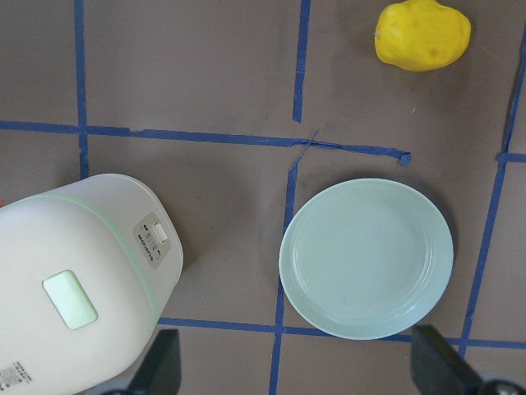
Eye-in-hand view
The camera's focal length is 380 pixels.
Figure out the distance from the fingertips to the green button. Measure in cm.
=> Around 20.2 centimeters
